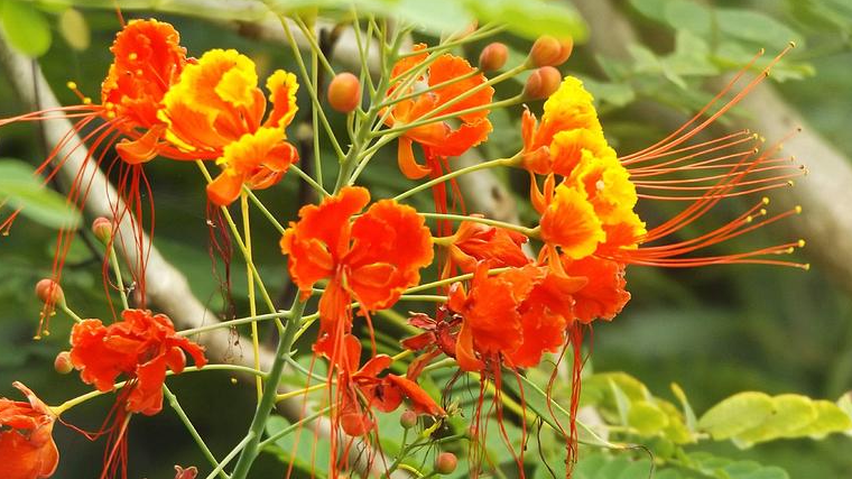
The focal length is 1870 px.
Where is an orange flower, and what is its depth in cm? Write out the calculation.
Location: (114, 127)
Edges: (40, 331), (155, 21)
Size in the image = sqrt((155 - 40)**2 + (331 - 21)**2) = 331 px
Physical size ~ 9.5 cm
Distance from the camera = focal length * physical size / size in the image = 1870 * 9.5 / 331 = 53.7 cm
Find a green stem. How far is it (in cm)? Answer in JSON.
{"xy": [243, 464], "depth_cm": 53.3}
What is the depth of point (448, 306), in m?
0.53
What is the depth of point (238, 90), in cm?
50.2
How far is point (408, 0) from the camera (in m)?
0.40
